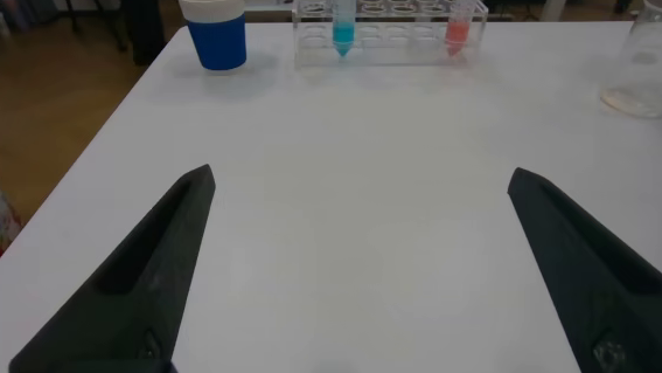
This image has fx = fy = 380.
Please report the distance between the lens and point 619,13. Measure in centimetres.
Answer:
274.8 centimetres
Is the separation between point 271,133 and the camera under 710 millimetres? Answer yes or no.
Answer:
yes
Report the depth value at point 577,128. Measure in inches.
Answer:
15.7 inches
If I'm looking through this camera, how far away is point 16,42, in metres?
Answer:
2.382 metres
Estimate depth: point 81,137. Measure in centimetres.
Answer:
162.5 centimetres
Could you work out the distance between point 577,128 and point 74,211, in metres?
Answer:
0.491 metres
